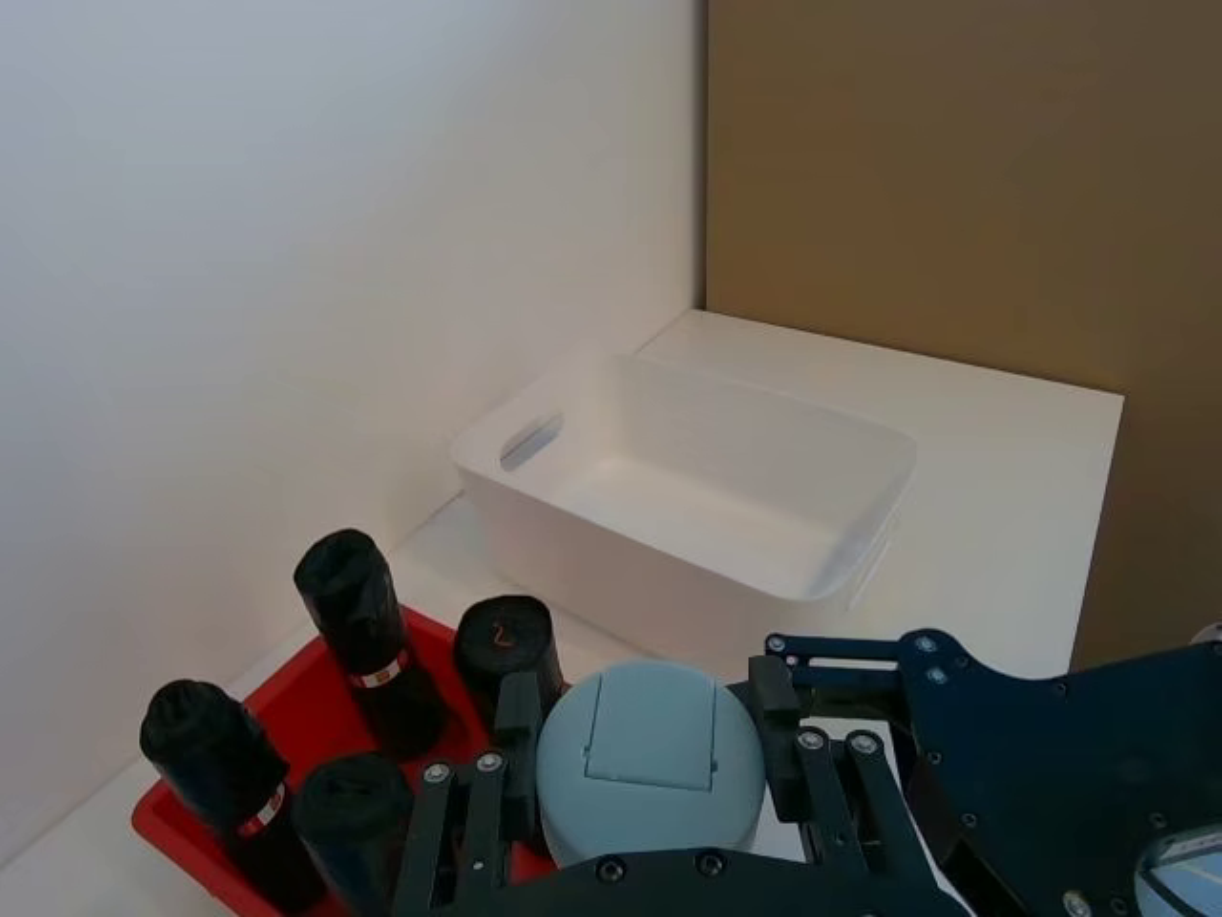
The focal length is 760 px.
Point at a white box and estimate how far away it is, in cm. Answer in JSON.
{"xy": [701, 514], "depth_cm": 64.1}
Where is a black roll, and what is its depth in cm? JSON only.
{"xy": [201, 740], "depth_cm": 31.6}
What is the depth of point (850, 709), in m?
0.213
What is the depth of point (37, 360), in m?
0.378
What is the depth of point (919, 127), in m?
0.746
